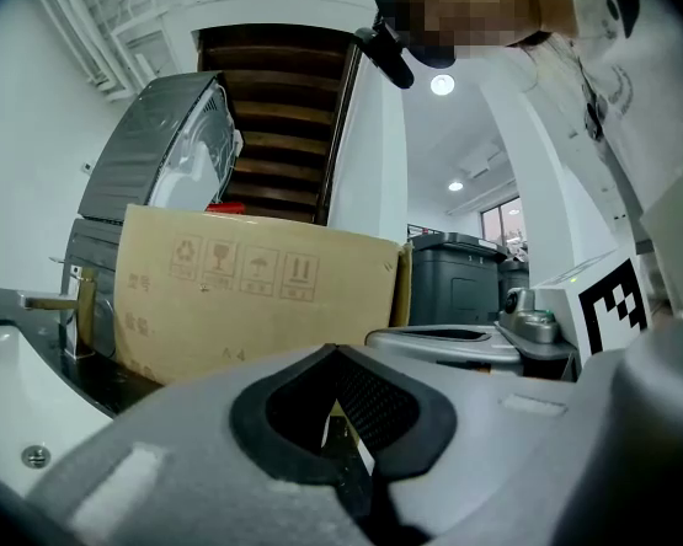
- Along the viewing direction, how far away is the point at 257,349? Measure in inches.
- 10.1 in
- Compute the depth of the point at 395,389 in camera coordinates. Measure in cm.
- 6.3 cm
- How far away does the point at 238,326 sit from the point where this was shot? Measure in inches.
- 9.8 in
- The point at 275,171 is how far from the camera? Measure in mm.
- 1570 mm
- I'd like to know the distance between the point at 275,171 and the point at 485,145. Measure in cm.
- 583.1 cm
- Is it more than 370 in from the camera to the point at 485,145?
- Nope
